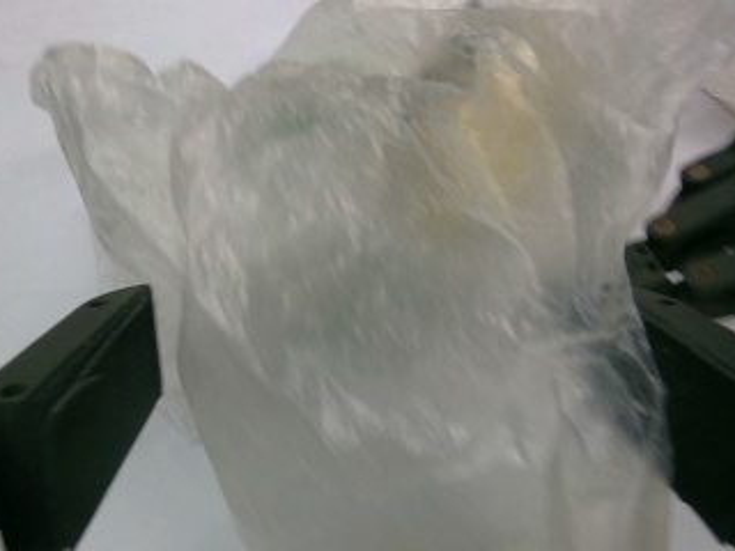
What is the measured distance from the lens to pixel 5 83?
276 millimetres

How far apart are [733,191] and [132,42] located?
1.066ft

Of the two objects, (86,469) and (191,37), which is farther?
(191,37)

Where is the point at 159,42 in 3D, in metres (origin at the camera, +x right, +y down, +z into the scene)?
(-0.135, -0.152, 0.310)

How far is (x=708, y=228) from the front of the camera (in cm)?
14.6

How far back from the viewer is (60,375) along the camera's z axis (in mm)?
62

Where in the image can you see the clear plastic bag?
(412, 285)

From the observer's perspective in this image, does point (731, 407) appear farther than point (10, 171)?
No

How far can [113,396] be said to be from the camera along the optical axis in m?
0.074

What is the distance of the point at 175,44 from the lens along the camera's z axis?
31.0 cm

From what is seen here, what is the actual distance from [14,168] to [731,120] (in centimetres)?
43.1

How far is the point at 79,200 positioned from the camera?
246 mm

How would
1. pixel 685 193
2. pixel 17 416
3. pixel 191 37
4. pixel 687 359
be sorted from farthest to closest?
pixel 191 37 > pixel 685 193 > pixel 687 359 > pixel 17 416

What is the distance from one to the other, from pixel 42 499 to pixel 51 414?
0.011 metres

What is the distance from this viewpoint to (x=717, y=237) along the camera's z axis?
5.89 inches

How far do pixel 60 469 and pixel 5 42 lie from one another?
344mm

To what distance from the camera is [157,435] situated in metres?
0.199

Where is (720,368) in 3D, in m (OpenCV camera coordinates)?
(0.048, 0.013, 0.072)
